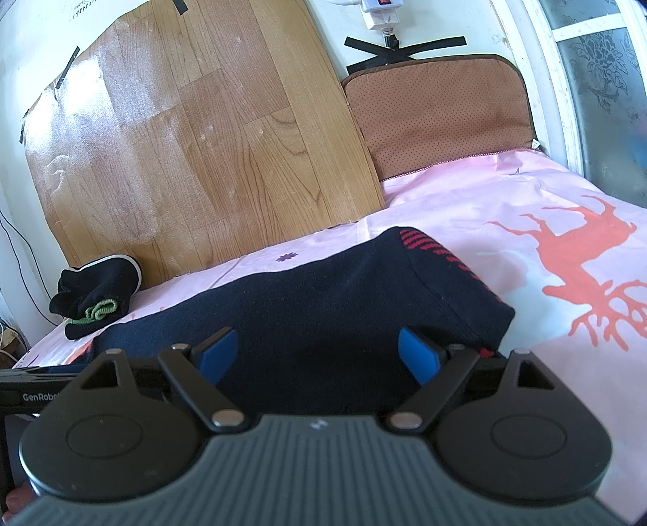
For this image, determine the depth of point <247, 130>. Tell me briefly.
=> Approximately 492 millimeters.
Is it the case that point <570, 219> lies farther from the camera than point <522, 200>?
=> No.
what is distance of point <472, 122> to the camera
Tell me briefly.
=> Around 446 millimeters.
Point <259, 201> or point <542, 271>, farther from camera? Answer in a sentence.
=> I think point <259, 201>.
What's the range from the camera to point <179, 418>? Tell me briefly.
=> Looks like 53 millimeters.
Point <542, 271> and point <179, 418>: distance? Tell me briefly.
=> Around 252 millimeters.
